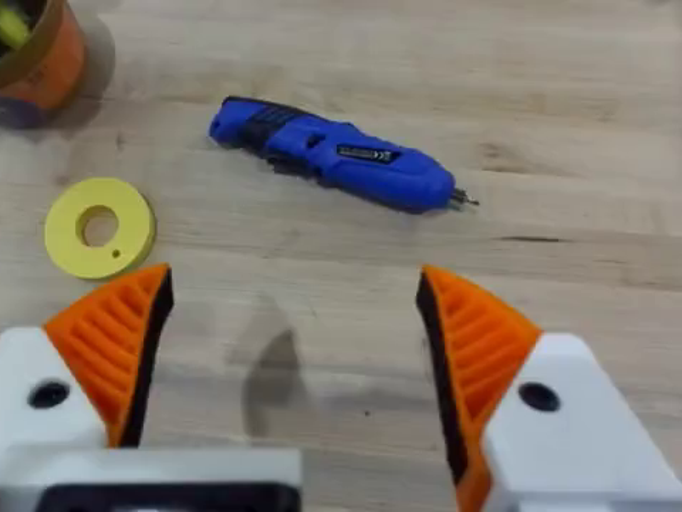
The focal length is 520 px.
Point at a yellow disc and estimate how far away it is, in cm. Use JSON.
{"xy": [90, 262], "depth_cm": 42.6}
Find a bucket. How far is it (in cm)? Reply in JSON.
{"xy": [16, 90], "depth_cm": 41.5}
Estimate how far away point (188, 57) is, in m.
0.490
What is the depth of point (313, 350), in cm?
41.5
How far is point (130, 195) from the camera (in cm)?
43.9
